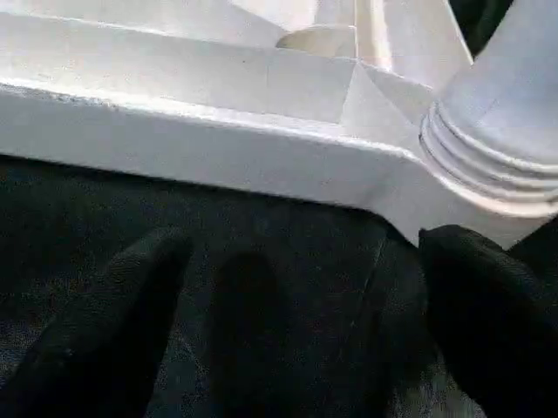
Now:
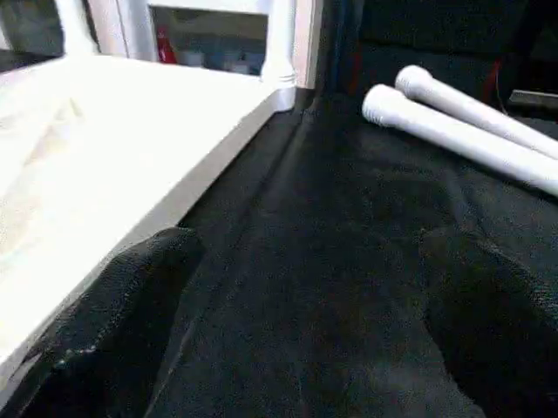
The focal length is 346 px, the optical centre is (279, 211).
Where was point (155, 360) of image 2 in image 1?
on the gripper
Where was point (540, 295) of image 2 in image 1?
on the gripper
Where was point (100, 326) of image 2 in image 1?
on the gripper
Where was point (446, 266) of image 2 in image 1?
on the gripper
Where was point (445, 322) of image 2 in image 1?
on the gripper
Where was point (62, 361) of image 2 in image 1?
on the gripper
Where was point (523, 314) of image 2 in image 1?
on the gripper
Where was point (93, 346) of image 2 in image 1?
on the gripper
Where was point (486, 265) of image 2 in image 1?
on the gripper
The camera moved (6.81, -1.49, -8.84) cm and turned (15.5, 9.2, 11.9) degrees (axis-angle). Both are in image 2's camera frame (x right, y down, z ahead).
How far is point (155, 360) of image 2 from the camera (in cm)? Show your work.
Same point in image 1: it moves with the camera, so can't triangulate
Depth ≈ 7.8 cm
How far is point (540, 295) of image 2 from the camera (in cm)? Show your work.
Same point in image 1: it moves with the camera, so can't triangulate
Depth ≈ 6.4 cm
